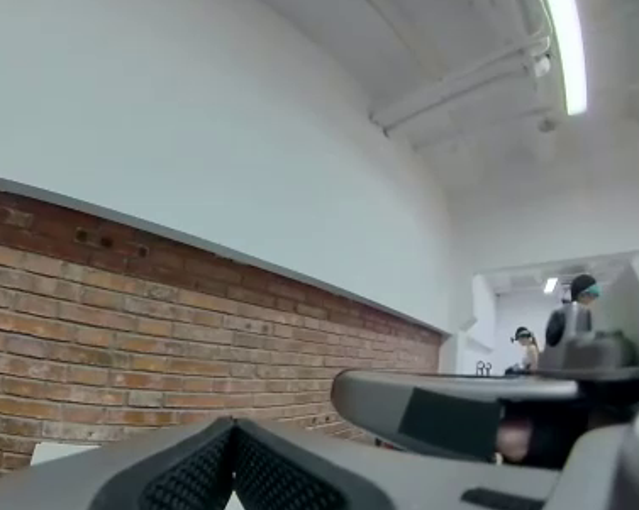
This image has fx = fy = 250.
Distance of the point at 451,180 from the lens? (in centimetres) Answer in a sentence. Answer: From the lens, the point at 451,180 is about 318.0 cm away.
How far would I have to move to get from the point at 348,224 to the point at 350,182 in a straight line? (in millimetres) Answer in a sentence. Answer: distance from the point at 348,224 to the point at 350,182 is roughly 264 mm
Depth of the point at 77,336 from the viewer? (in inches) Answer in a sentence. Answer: From where the picture was taken, the point at 77,336 is about 18.1 in away.
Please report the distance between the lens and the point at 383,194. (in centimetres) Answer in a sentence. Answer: The point at 383,194 has a depth from the camera of 177.9 cm.
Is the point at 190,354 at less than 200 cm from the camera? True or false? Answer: True.
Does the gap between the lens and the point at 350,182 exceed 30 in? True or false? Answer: True.
